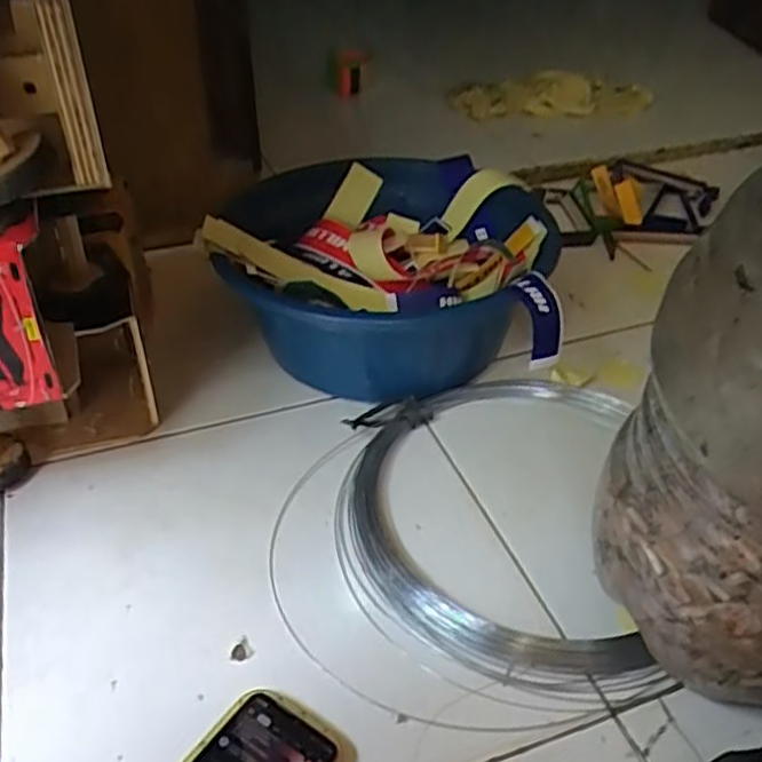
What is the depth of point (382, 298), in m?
0.788
